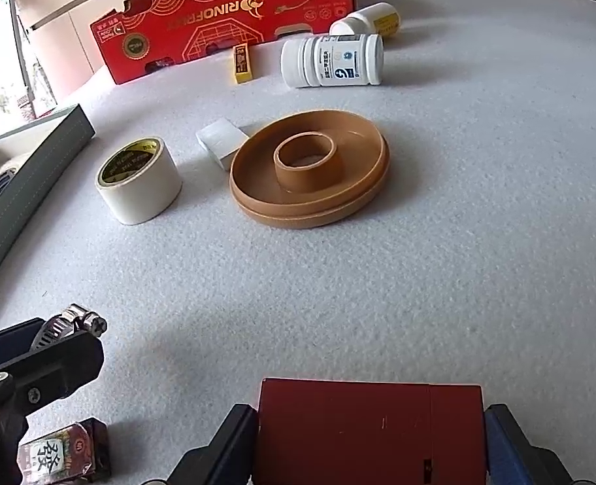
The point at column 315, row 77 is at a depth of 274 mm.
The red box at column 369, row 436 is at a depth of 100 mm.
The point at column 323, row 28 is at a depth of 378 mm.
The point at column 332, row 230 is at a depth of 186 mm.
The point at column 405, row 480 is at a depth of 91 mm.
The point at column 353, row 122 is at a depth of 217 mm.
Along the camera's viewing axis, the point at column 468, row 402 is 101 mm out.
